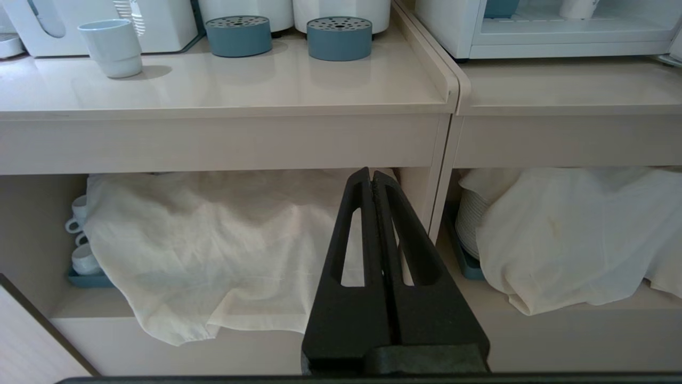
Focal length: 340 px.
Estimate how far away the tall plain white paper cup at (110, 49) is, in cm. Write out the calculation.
Physical span ≈ 7.4 cm
Opposite edges: (90, 56), (138, 40)
Apparent span = √((138 - 90)² + (56 - 40)²) = 51 px
Depth = focal length · physical span / apparent span = 340 · 7.4 / 51 = 49.3 cm
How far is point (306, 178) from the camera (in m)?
0.788
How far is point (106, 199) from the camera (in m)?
0.788
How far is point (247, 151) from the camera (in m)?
0.503
